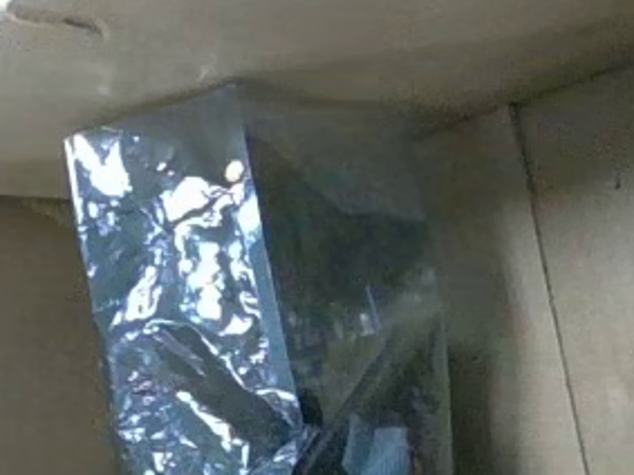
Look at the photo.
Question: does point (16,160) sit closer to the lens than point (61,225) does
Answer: Yep

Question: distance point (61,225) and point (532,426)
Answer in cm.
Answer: 15.7

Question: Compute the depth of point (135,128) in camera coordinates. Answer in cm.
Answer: 21.4

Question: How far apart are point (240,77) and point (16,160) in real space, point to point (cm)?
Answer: 7.3

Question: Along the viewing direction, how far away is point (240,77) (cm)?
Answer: 20.9

